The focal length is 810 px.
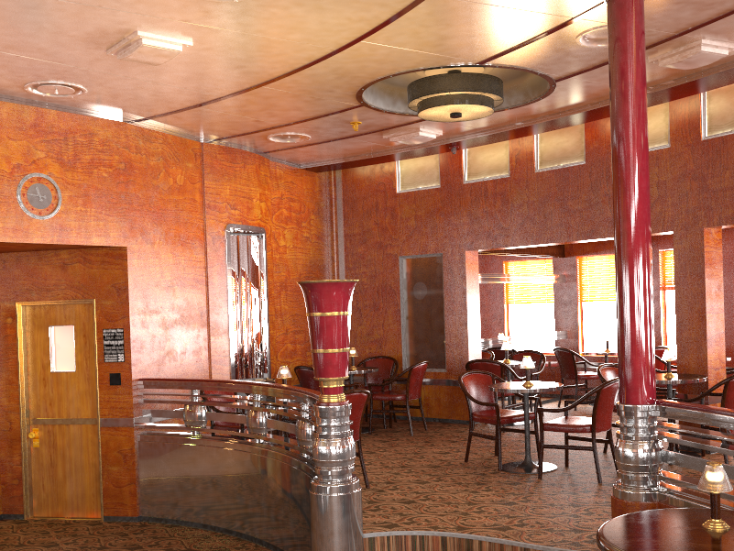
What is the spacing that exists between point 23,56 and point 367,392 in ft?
11.2

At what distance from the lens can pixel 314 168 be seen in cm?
1007

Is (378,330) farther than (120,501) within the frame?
Yes

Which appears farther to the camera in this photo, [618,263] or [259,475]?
[259,475]

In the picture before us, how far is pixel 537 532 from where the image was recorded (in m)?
5.01

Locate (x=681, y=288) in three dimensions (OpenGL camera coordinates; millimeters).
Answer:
(2930, -119, -7476)

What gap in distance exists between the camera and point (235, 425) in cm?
705

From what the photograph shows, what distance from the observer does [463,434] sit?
8853 mm

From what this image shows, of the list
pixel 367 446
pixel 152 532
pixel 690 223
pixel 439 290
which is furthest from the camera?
pixel 439 290

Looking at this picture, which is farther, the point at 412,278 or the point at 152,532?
the point at 412,278

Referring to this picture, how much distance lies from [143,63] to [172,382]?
2826mm

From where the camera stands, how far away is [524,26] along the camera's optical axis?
5223mm

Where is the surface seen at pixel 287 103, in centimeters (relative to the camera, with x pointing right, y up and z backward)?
(-68, 147, -704)

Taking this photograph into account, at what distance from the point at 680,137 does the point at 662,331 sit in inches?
154

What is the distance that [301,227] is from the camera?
395 inches

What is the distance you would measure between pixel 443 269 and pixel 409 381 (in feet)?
5.19

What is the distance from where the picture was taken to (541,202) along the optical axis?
347 inches

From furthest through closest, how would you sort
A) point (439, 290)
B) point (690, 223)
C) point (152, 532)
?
point (439, 290) → point (690, 223) → point (152, 532)

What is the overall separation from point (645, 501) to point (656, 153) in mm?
4253

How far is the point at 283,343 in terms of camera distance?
9.53 m

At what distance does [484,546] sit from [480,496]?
1.06m

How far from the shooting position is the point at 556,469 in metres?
6.81

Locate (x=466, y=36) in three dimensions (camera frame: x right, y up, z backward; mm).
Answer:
(659, 1570, -5398)
